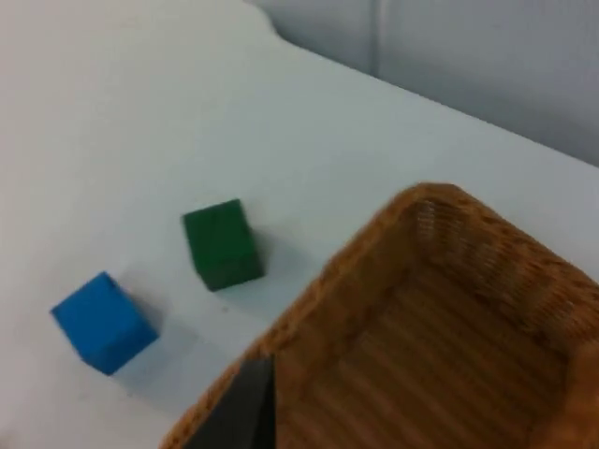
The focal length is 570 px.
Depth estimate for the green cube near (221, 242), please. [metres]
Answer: 0.428 metres.
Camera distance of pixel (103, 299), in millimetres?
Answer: I'd say 416 millimetres.
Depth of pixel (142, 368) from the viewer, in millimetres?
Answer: That's 442 millimetres.
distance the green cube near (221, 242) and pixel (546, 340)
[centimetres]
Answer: Roughly 24.7 centimetres.
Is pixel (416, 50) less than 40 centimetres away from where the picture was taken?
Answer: No
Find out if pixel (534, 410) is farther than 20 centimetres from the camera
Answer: Yes
